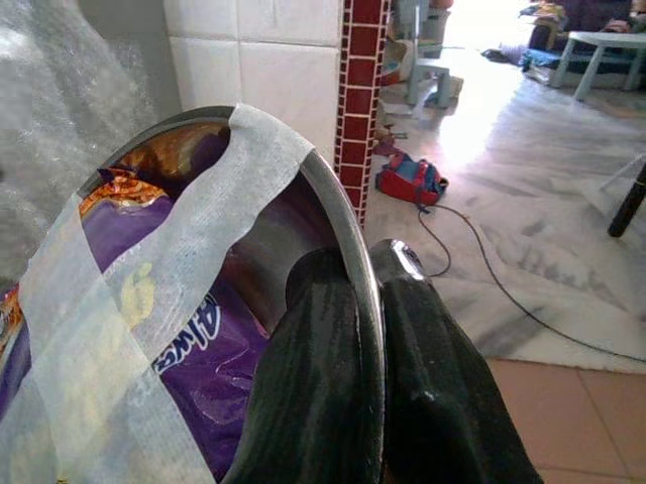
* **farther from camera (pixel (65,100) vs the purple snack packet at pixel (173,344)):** pixel (65,100)
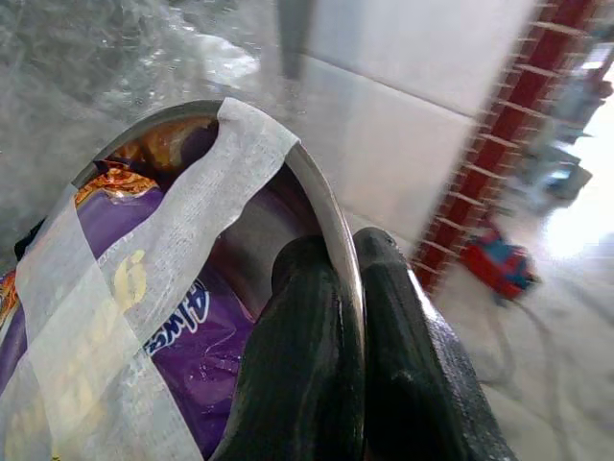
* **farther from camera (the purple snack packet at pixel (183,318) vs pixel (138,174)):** pixel (138,174)
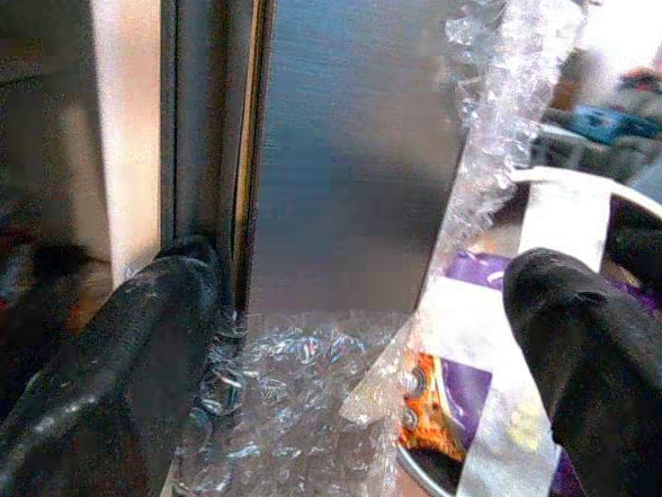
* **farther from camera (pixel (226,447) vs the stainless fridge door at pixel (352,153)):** pixel (226,447)
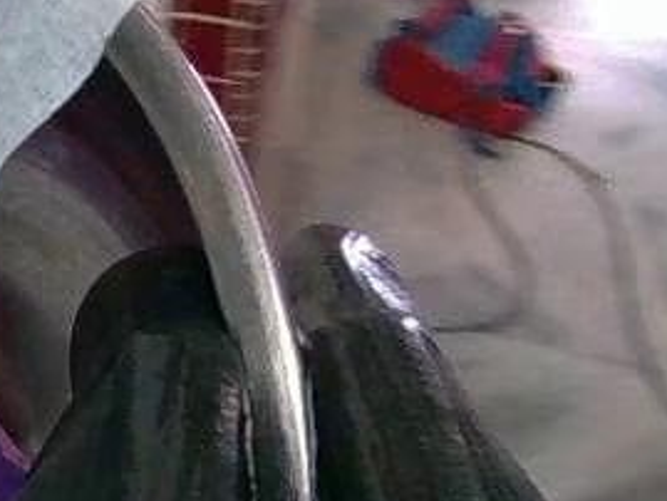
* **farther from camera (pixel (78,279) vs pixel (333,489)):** pixel (78,279)
